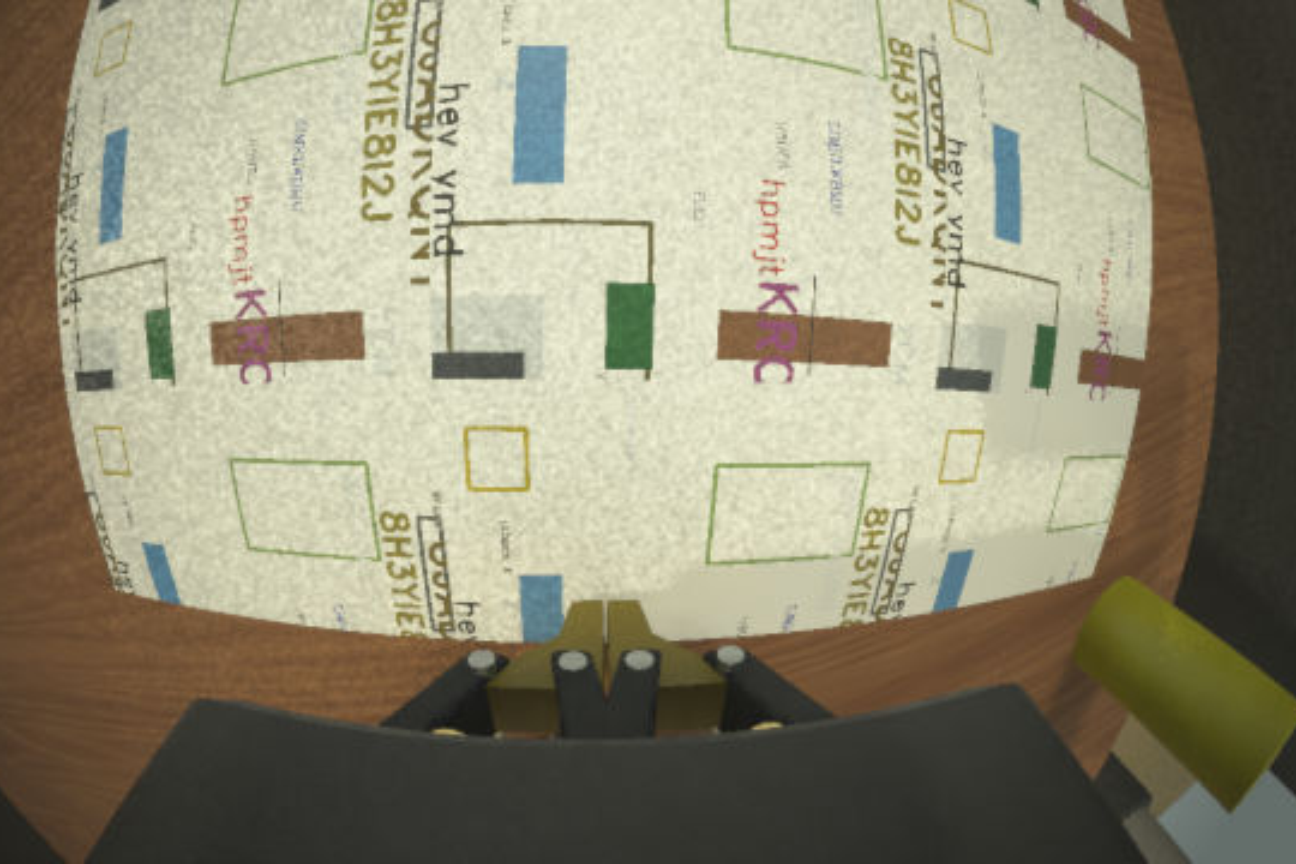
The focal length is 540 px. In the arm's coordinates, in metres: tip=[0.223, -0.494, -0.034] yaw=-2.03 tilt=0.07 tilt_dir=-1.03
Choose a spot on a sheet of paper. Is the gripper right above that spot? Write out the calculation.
Sheet of paper: at (601, 306)
Going straight down, the gripper lands at: (604, 610)
Offset right in the image ~ 0.000 m
Offset up in the image ~ 0.061 m
Image right, in the arm's axes = (cos(yaw), sin(yaw)) = (cos(-2.03), sin(-2.03)) = (-0.443, -0.896)
Image up, in the arm's axes = (-sin(yaw), cos(yaw)) = (0.896, -0.443)
Move = offset right * image right + offset up * image up = 0.000 * (-0.443, -0.896) + 0.061 * (0.896, -0.443) = (0.055, -0.027) m
Target = tip + move = (0.223, -0.494) + (0.055, -0.027) = (0.278, -0.521) m
Distance to move = sqrt(0.055**2 + (-0.027)**2) = 0.061 m
Lined up (within 0.02 m)? 0.061 >= 0.02, so no
